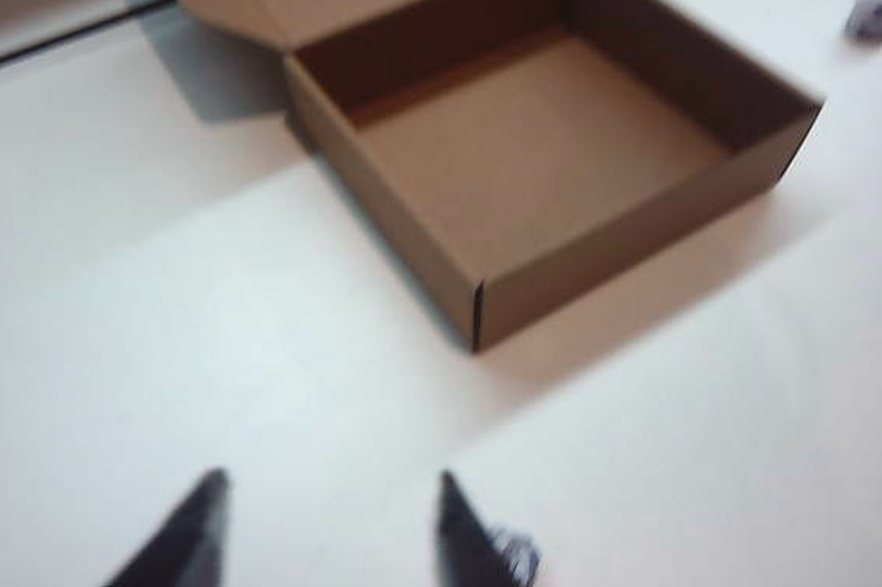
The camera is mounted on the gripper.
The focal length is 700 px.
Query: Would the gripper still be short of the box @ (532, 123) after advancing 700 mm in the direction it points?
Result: no
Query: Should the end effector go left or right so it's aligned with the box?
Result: right
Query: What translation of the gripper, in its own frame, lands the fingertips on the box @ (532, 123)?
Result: right: 88 mm / down: 79 mm / forward: 342 mm
